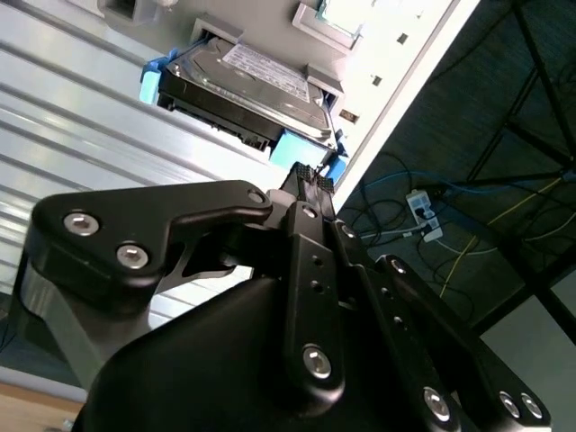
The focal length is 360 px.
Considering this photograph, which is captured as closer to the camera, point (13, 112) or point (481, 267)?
point (13, 112)

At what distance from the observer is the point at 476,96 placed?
3.635 feet

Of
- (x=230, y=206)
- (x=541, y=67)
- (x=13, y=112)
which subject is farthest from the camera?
(x=541, y=67)

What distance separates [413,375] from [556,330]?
168.0cm

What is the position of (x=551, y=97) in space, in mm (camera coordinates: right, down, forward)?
(677, -299, 901)

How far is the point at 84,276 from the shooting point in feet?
0.219

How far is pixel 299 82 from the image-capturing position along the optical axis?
264 mm

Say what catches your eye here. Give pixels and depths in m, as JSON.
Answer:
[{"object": "disk", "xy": [256, 76], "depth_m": 0.223}]

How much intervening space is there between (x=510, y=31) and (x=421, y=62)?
95.6 cm

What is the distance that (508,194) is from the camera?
1283 millimetres

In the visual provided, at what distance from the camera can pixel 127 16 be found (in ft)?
0.855

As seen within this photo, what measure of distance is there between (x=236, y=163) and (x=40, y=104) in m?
0.194

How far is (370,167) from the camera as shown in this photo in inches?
49.21

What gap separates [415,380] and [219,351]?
0.126ft

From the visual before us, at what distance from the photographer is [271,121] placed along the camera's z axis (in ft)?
0.619

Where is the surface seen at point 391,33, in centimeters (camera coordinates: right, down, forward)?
(9.0, -15.4, 30.1)

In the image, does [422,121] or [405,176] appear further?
[405,176]

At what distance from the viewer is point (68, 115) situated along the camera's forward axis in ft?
1.128
